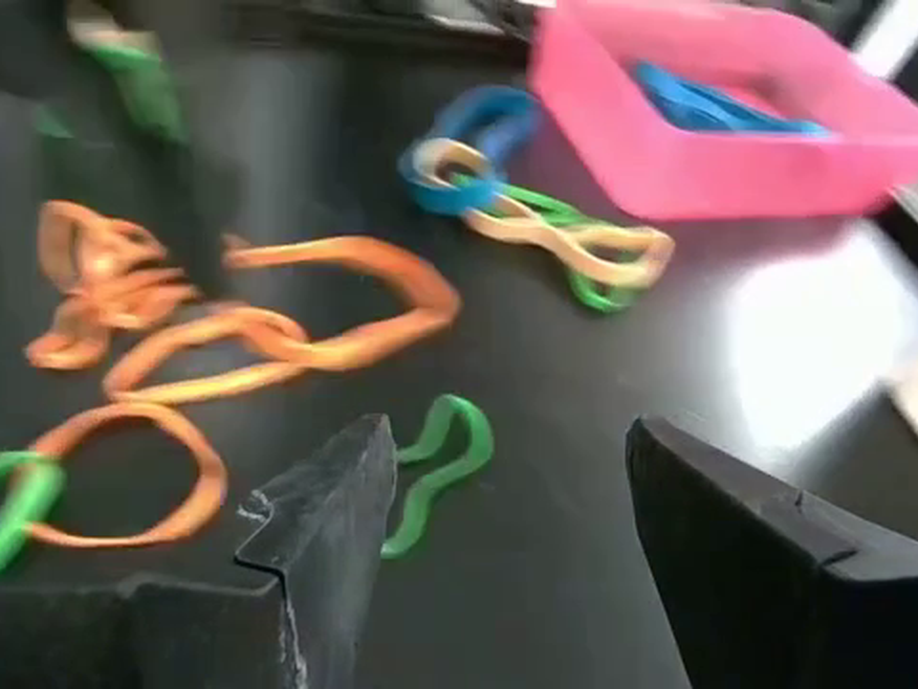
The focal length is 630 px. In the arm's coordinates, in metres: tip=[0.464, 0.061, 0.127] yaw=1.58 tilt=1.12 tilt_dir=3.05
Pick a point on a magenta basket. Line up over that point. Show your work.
Magenta basket: at (676, 173)
Where the gripper would land: (417, 660)
Offset right in the picture: about 0.133 m
Offset up in the picture: about 0.258 m
Picture right, in the arm's axes = (cos(yaw), sin(yaw)) = (cos(1.58), sin(1.58)) = (-0.009, 1.000)
Picture up, in the arm's axes = (-sin(yaw), cos(yaw)) = (-1.000, -0.009)
Move = offset right * picture right + offset up * picture up = 0.133 * (-0.009, 1.000) + 0.258 * (-1.000, -0.009) = (-0.259, 0.131) m
New position = tip + move = (0.464, 0.061) + (-0.259, 0.131) = (0.205, 0.192) m
Distance to move = sqrt((-0.259)^2 + 0.131^2) = 0.290 m
Lined up before the move (within 0.02 m)? 0.290 >= 0.02, so no
